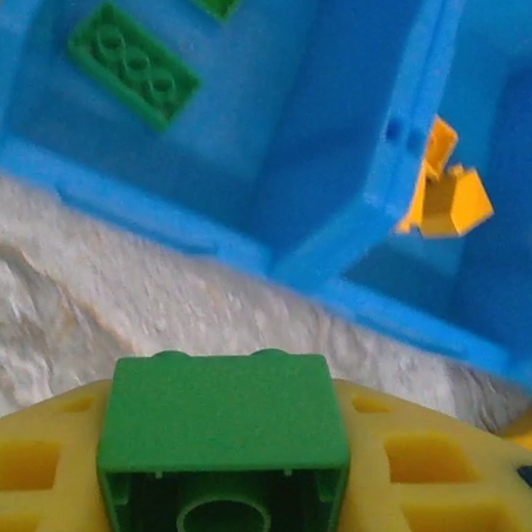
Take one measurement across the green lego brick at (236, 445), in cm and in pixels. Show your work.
Actual size ≈ 3.1 cm
Edges: (99, 445), (348, 445)
Apparent size = 348 - 99 = 249 px
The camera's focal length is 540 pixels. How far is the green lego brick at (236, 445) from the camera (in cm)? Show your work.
Depth = focal length · actual size / apparent size = 540 · 3.1 / 249 = 6.7 cm
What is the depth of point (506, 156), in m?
0.357
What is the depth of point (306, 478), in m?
0.074
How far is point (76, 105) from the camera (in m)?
0.279
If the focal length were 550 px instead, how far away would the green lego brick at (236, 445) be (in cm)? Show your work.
Depth = focal length · actual size / apparent size = 550 · 3.1 / 249 = 6.8 cm
